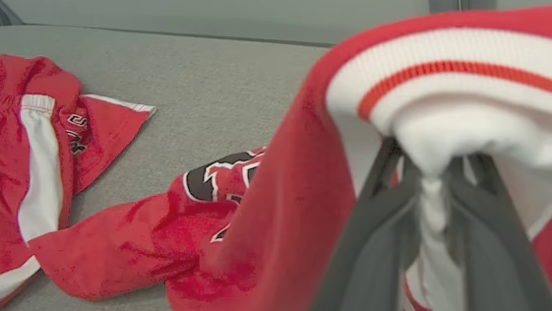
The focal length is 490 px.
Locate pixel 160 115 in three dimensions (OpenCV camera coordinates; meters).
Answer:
(-0.105, -0.040, 0.505)

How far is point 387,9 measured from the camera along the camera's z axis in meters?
0.767

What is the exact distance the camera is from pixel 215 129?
1.546 feet

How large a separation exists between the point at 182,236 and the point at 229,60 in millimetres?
229

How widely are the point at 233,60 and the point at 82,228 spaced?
220mm

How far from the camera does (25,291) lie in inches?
17.25

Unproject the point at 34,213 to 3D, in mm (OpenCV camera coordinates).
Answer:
(-176, 40, 435)

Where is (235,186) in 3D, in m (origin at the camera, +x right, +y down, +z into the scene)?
(-0.025, 0.020, 0.357)

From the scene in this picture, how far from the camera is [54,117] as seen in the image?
481mm

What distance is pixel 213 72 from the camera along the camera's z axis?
0.529 meters

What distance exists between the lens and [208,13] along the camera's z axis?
3.141ft

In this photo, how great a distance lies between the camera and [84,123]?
49.1cm

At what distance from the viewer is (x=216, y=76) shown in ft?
1.713

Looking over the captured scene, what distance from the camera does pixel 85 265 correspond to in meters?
0.395
